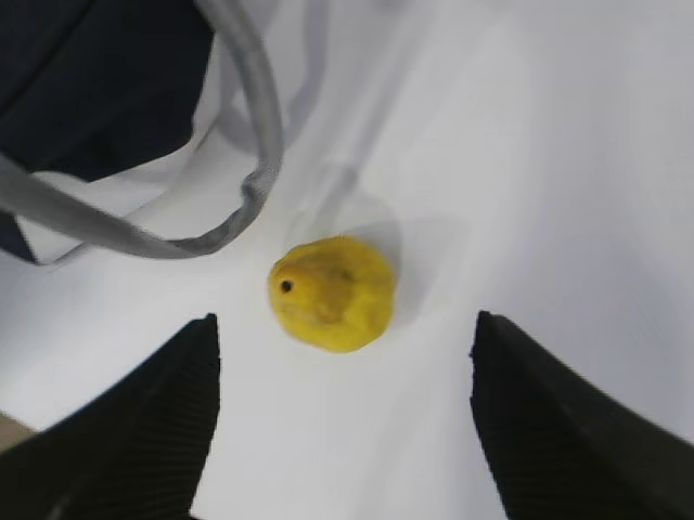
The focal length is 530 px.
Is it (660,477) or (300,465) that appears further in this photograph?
(300,465)

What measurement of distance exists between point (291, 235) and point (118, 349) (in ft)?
0.441

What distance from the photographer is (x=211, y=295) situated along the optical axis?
1.150 ft

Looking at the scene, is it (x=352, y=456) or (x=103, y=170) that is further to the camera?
(x=352, y=456)

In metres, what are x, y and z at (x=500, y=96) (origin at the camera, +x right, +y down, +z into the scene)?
(0.098, -0.093, 0.345)

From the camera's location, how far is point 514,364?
0.095 m

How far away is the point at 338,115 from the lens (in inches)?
13.75

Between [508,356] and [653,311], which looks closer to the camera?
[508,356]

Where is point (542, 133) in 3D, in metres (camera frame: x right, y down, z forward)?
(0.124, -0.068, 0.343)

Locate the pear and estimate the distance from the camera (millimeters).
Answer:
[331,294], 268 millimeters

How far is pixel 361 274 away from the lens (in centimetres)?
28.8

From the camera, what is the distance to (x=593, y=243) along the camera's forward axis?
340 mm

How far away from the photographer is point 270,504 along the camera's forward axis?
0.346m

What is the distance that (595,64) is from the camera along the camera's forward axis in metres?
0.343

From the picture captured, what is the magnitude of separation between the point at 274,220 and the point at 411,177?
94 millimetres

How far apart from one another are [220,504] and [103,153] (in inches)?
9.45

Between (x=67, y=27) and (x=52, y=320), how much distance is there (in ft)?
0.772

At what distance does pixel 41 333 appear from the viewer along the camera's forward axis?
1.153ft
